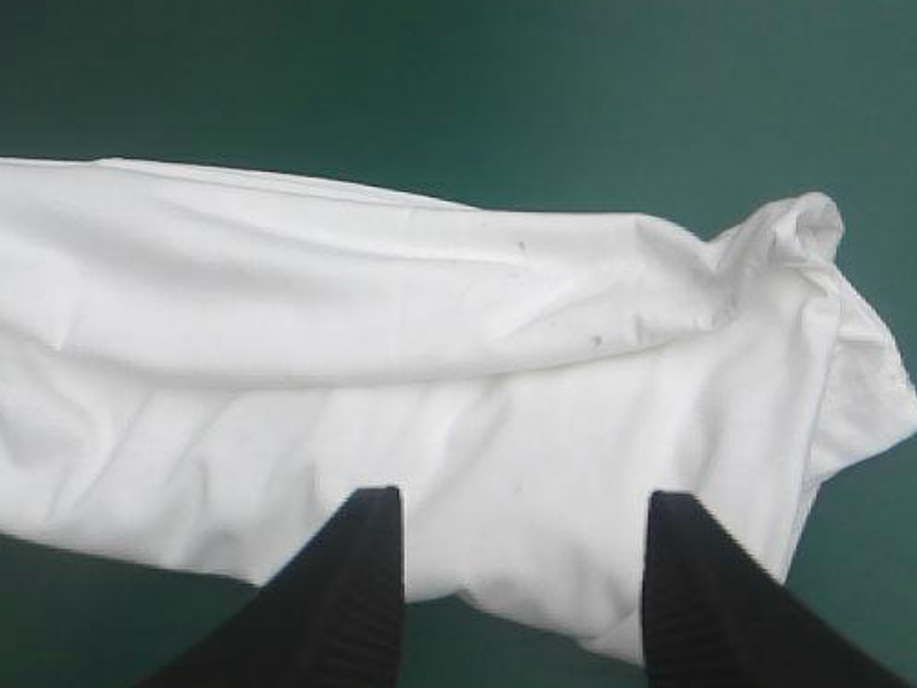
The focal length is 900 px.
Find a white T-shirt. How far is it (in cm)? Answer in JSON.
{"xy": [182, 354], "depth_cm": 33.7}
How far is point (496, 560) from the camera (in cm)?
28.2
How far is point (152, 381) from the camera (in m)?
0.344
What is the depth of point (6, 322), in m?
0.352
